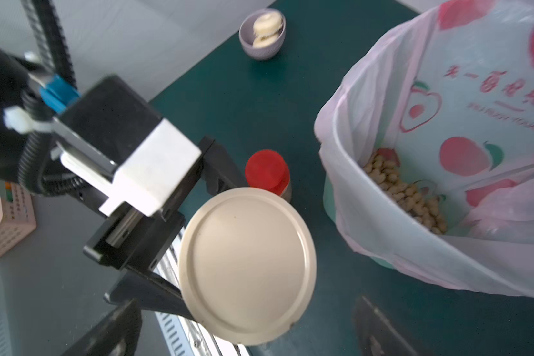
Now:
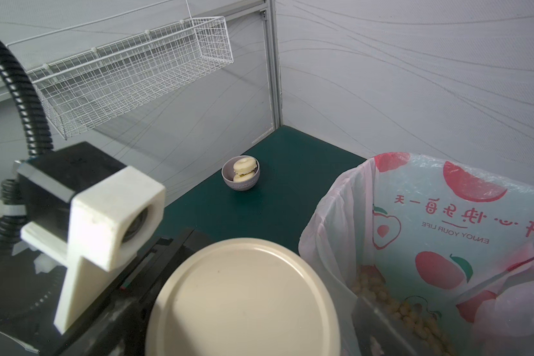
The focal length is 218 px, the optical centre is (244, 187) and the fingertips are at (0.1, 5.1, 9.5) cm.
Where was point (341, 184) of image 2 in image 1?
[383, 45]
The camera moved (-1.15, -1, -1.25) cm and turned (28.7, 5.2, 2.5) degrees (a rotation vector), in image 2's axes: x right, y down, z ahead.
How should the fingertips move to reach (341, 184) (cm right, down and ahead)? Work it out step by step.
Same point in image 1: (383, 45)
Lens distortion: small, but non-square pixels can throw off triangulation
Depth ≈ 27.5 cm
Right of the camera = (x - centre x) * depth / focal length = (341 - 244) * 27.5 / 218 = 12.2 cm
Down from the camera = (y - centre y) * depth / focal length = (184 - 187) * 27.5 / 218 = -0.4 cm
Offset = (right, down, depth) - fingertips = (12.2, -0.4, 27.5) - (0.1, 5.1, 9.5) = (12.1, -5.5, 18.0) cm
Between the fingers? no
